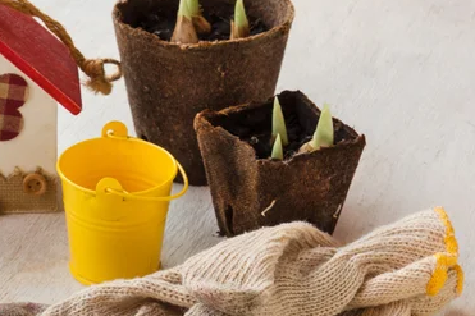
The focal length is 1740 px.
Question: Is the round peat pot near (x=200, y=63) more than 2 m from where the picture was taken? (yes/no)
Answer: No.

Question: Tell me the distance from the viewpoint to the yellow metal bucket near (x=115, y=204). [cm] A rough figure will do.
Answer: Its depth is about 79 cm.

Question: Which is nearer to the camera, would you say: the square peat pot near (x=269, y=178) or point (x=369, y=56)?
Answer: The square peat pot near (x=269, y=178) is the nearer one.

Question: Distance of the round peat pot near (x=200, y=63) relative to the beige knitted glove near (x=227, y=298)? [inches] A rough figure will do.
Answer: About 7 in.

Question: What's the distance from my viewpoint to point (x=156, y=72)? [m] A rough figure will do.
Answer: The camera is 0.87 m from point (x=156, y=72).

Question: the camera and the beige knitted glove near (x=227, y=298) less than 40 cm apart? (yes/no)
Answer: No.

